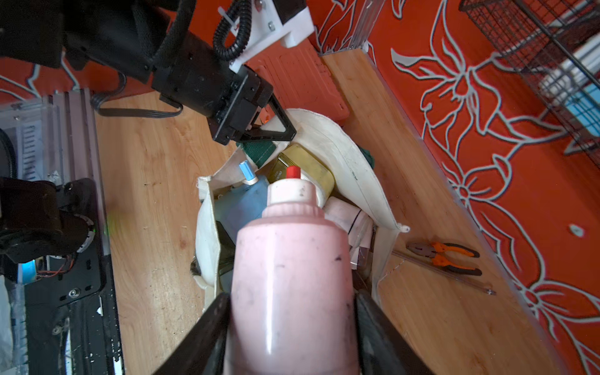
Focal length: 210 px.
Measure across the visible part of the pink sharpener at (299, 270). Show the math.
Actual size ≈ 4.8 cm
Edge pixels: (233, 270), (351, 270)
Size in pixels = 351 - 233 = 118 px
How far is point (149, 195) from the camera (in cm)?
41.9
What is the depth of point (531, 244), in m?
0.429
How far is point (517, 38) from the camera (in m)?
0.339
